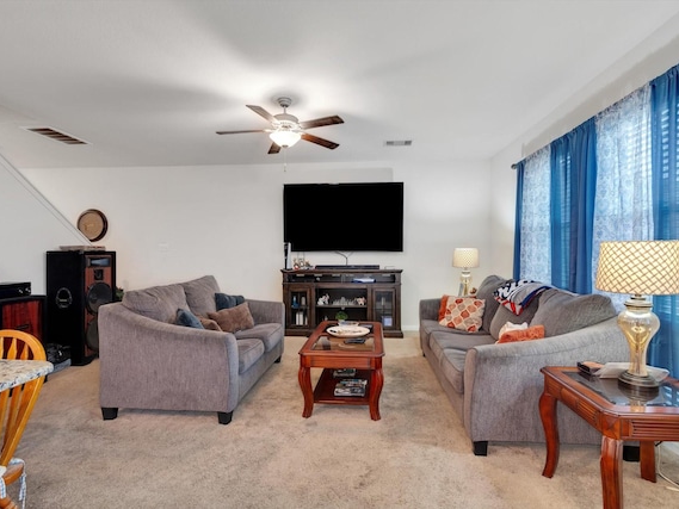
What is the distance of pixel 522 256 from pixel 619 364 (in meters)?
2.37

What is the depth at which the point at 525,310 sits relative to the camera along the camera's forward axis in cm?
301

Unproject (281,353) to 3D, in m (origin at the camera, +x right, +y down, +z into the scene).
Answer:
(-0.60, 1.02, 3.83)

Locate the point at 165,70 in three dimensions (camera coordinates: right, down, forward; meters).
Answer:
(-1.23, -1.29, 2.63)

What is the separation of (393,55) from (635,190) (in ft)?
5.77

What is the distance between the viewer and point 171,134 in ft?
13.4

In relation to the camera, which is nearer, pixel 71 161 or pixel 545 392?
pixel 545 392

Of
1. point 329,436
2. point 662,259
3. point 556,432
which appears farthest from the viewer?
point 329,436

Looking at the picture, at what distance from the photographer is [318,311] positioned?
17.0ft

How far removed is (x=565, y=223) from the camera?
319 centimetres

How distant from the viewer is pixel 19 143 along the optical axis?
455cm

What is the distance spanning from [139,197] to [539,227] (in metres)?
5.43

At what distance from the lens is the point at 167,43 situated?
229 centimetres

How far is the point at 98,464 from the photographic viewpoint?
206cm

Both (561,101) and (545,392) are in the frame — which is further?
(561,101)

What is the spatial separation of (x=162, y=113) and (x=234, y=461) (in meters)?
3.01

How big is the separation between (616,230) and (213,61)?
2960 mm

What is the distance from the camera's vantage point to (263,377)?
11.2 ft

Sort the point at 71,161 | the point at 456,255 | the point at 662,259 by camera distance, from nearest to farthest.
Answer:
the point at 662,259
the point at 456,255
the point at 71,161

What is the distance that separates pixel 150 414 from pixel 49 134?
340 cm

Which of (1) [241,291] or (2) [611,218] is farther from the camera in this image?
(1) [241,291]

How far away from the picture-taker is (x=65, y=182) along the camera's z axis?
18.8 ft

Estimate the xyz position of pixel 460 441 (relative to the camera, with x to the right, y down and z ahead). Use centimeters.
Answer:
(74, 115, 228)
